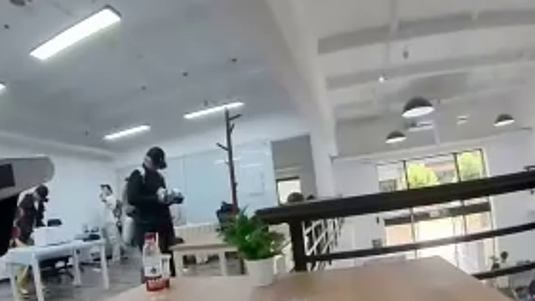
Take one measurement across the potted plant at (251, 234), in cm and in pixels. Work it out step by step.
Physical size ~ 21.9 cm
Opposite edges: (236, 213), (273, 265)
Size in pixels = sqrt((273 - 236)**2 + (265 - 213)**2) = 64 px
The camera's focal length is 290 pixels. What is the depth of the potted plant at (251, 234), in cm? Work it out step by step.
Distance = focal length * physical size / size in pixels = 290 * 21.9 / 64 = 99.2 cm
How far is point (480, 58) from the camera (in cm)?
534.4
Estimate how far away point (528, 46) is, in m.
4.851
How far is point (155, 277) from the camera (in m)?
0.899
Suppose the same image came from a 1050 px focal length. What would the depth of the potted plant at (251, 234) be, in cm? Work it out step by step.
Distance = focal length * physical size / size in pixels = 1050 * 21.9 / 64 = 359.3 cm
